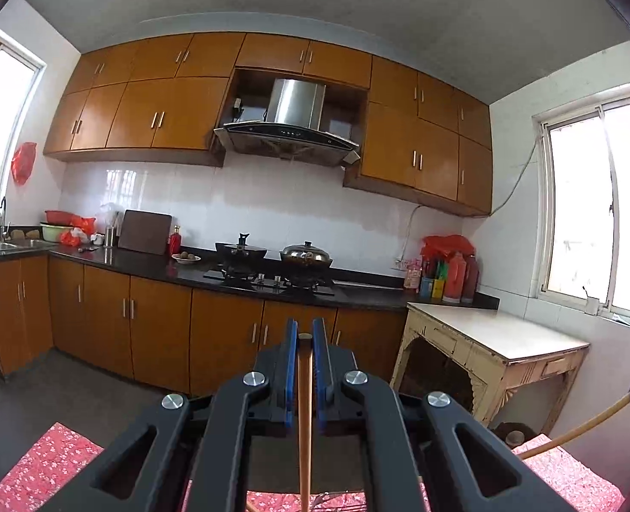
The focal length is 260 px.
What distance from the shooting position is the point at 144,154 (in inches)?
56.93

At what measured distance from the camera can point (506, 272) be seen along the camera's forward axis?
1.495m

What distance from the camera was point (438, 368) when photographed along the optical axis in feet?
4.262

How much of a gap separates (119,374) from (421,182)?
231.9cm

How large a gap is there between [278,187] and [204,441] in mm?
1863

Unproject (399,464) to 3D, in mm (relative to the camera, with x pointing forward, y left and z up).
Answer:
(43, -19, -46)

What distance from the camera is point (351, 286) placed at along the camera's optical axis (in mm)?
1786

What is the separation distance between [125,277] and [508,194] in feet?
8.270

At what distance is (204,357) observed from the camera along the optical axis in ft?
4.153

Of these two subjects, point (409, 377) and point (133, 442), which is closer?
point (133, 442)

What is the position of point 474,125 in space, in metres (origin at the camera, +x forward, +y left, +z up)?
(1.631, -1.262, 1.027)

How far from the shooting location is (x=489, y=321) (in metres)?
1.081

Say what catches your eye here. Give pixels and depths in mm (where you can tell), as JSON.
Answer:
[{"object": "red flowered cloth", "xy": [45, 466]}, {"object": "dark counter", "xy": [157, 269], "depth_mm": 1302}, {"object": "brown wooden chopstick", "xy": [305, 411]}]

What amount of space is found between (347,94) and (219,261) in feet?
4.837

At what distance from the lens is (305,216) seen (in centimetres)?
186.0

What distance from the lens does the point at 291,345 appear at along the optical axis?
9.6 cm

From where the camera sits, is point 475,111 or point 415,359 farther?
point 475,111
